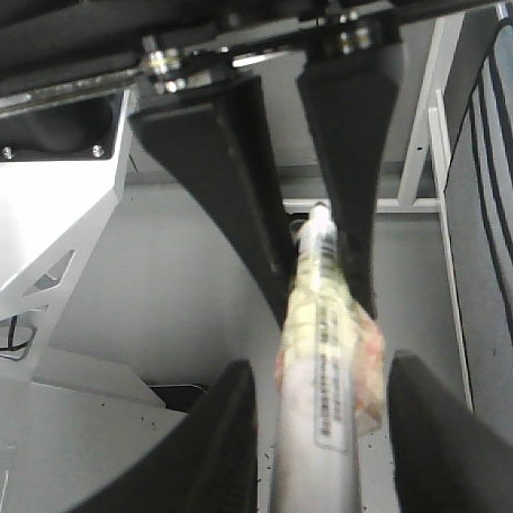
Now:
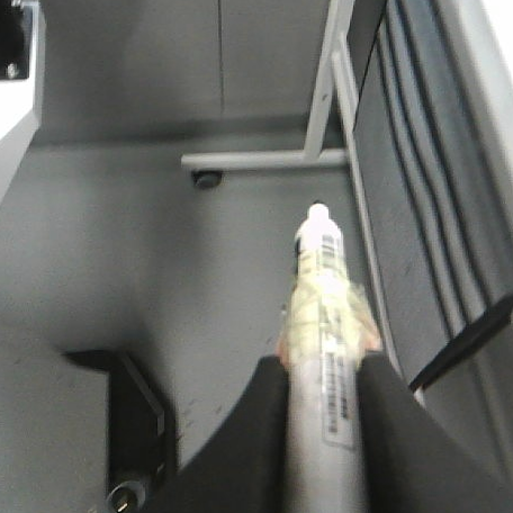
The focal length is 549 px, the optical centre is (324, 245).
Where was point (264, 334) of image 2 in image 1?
hidden
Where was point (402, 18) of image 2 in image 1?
[496, 89]
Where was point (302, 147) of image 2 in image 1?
[396, 194]
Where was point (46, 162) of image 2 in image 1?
[155, 200]
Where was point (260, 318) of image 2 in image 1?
hidden
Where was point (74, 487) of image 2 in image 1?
out of view
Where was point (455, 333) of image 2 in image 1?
out of view
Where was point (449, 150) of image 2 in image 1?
out of view
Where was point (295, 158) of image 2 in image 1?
[389, 203]
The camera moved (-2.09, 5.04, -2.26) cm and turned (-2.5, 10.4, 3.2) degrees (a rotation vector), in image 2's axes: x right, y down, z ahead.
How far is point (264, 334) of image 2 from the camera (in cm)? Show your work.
Same point in image 1: hidden, so can't triangulate
Estimated depth ≈ 111.4 cm
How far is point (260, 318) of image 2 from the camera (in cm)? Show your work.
Same point in image 1: hidden, so can't triangulate
Estimated depth ≈ 112.9 cm
